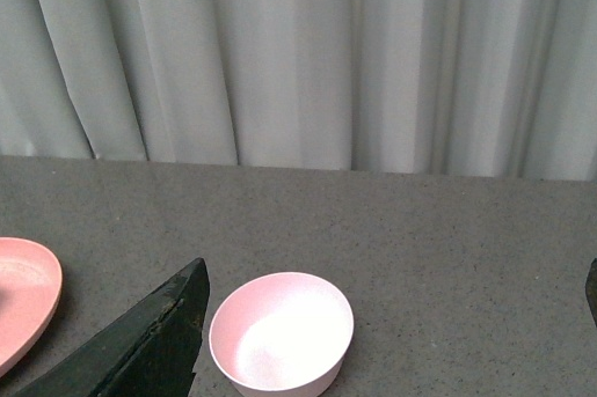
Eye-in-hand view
the bowl at (x=282, y=329) above/below tool axis (wrist cam):
287 millimeters down
the bowl at (x=282, y=329) offset from the gripper tips along pointing direction:
228 millimeters
the bowl at (x=282, y=329) sideways distance from gripper:
74 millimeters left
